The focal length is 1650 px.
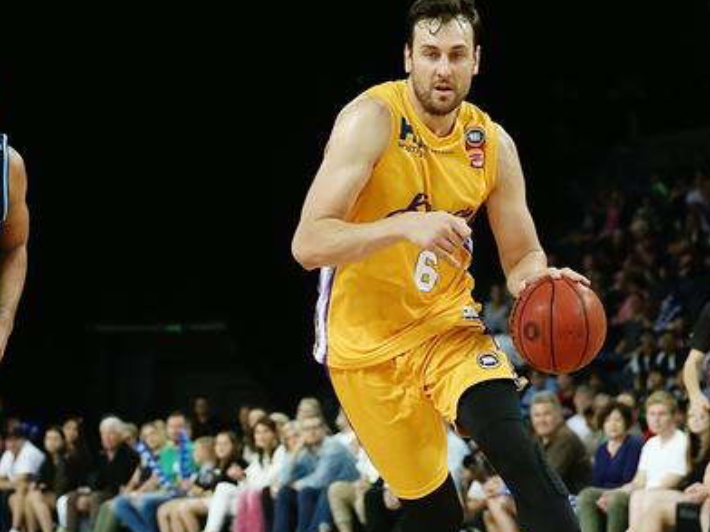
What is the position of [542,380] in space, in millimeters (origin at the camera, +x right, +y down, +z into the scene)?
(1524, 935, 13396)

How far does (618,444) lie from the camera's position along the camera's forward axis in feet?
35.4

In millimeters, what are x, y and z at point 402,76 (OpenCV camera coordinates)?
(543, -2142, 18680)

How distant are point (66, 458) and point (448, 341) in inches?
426

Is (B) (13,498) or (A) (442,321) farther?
(B) (13,498)

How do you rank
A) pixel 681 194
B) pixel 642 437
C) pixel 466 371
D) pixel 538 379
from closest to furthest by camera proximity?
pixel 466 371
pixel 642 437
pixel 538 379
pixel 681 194

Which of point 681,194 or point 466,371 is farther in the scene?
point 681,194

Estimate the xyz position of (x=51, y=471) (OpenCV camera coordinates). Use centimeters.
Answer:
(-285, 193, 1550)

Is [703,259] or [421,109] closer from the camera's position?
[421,109]

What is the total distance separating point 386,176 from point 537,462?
1.02 m

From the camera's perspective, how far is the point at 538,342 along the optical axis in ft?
15.4

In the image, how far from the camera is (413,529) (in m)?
5.21

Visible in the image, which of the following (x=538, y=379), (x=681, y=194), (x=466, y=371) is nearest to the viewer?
(x=466, y=371)

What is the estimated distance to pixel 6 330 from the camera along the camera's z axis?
207 inches

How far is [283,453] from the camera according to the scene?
42.0 feet

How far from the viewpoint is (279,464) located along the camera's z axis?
12.7 metres

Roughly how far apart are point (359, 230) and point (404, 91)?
70cm

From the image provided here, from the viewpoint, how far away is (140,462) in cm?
1488

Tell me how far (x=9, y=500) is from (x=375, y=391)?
11136 mm

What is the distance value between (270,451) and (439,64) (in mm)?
8630

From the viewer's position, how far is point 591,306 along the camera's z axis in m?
4.71

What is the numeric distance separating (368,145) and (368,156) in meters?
0.03

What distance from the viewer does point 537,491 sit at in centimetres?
442
